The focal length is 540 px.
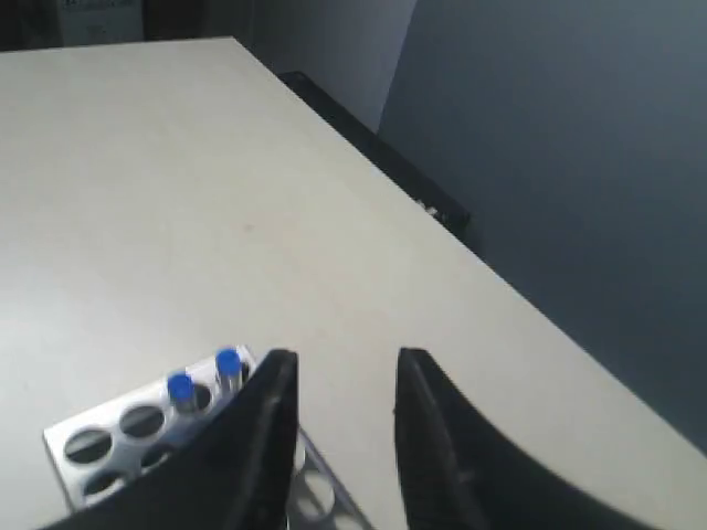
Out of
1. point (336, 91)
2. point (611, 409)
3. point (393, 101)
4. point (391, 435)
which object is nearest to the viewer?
point (391, 435)

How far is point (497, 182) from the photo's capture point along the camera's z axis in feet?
2.931

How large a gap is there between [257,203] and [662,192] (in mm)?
494

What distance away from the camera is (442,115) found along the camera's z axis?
96.0 cm

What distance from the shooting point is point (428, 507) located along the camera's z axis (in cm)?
8.7

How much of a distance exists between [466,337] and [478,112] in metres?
0.507

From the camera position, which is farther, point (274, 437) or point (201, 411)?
point (201, 411)

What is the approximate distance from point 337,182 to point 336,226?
0.263ft

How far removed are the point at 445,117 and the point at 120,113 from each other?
54.0cm

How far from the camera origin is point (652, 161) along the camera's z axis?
679 millimetres

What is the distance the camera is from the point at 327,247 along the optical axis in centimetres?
53.9

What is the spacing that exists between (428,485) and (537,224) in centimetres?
81.0

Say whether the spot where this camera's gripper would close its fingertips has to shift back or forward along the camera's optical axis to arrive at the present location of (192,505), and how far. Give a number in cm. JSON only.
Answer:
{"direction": "back", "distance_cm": 5.7}

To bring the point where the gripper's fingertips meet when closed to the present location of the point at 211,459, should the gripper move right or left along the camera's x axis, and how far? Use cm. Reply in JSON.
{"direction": "left", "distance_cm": 1.8}

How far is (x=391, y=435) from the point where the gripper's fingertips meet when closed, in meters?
0.303

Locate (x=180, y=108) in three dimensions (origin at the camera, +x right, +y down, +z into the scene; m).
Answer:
(-0.211, -0.163, 0.673)

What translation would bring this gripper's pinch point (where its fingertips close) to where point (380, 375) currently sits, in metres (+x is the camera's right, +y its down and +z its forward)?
(0.023, 0.077, 0.318)

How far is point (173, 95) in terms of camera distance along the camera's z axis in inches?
27.27

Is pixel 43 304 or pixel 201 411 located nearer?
pixel 201 411

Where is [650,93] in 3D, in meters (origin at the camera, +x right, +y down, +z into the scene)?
(0.358, -0.178, 0.660)

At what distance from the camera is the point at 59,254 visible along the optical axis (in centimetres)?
46.0

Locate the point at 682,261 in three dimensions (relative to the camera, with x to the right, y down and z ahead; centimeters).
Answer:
(40.8, 2.5, 68.0)

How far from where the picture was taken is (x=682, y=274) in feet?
2.247

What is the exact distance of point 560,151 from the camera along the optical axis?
30.74 inches

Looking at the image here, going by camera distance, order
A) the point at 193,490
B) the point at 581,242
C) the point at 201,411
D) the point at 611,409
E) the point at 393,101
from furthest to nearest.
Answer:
the point at 393,101
the point at 581,242
the point at 611,409
the point at 201,411
the point at 193,490

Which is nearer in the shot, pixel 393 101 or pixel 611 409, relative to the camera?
pixel 611 409

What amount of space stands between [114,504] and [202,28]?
1782mm
